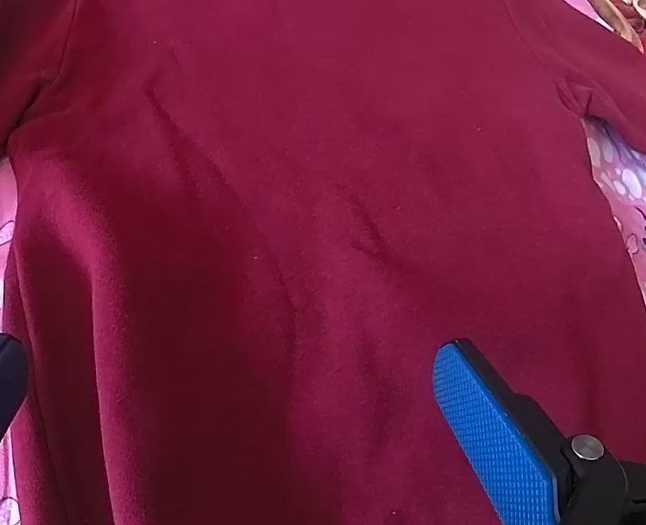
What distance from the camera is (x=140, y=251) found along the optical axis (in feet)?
0.619

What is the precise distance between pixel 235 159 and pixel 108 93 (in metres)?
0.088

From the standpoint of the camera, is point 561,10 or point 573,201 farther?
point 561,10

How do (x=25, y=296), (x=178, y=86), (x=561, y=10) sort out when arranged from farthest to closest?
(x=561, y=10), (x=178, y=86), (x=25, y=296)

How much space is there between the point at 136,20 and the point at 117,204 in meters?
0.154

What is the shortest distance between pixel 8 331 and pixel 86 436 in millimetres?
52

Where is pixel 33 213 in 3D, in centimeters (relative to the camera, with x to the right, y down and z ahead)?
(-12.9, -2.0, 19.1)

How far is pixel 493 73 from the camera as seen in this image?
0.946 feet

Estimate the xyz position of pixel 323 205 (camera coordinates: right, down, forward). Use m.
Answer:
(0.000, -0.028, 0.237)

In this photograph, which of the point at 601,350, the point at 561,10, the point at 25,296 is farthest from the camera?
the point at 561,10

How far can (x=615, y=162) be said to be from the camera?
1.084ft

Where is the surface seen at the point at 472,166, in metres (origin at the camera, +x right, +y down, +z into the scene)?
(0.085, -0.051, 0.261)

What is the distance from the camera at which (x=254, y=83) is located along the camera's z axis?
0.873 feet

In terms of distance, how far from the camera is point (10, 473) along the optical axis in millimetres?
163

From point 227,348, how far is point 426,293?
91 millimetres

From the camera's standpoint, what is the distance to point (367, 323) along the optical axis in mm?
209

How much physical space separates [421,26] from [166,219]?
0.207 meters

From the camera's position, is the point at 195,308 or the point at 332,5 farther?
the point at 332,5

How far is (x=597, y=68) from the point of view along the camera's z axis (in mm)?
324

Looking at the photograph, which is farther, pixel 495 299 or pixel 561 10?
pixel 561 10

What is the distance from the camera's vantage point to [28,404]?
0.148 meters

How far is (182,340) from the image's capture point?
180 mm

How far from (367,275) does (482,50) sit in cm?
18.3
